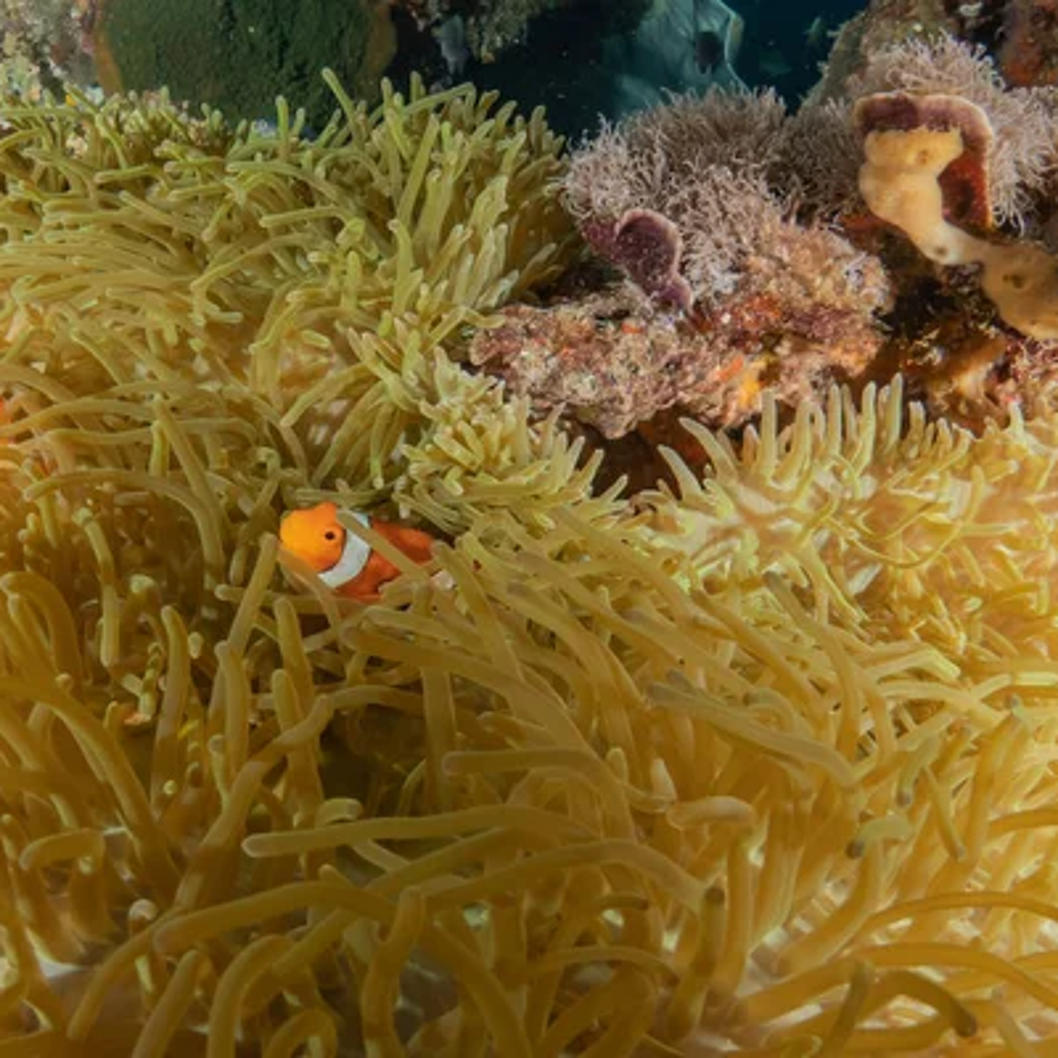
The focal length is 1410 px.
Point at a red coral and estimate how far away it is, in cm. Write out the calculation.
Location: (644, 252)
Edges: (585, 218), (694, 297)
Span in the image = √((694 - 585)² + (297 - 218)²) = 135 px
True span ≈ 6.4 cm
Distance = focal length · true span / span in the image = 1410 · 6.4 / 135 = 66.8 cm
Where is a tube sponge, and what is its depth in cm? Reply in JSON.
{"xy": [924, 210], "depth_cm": 65.0}
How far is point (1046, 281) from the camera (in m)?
0.665
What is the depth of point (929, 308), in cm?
70.1
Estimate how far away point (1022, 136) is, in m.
0.657
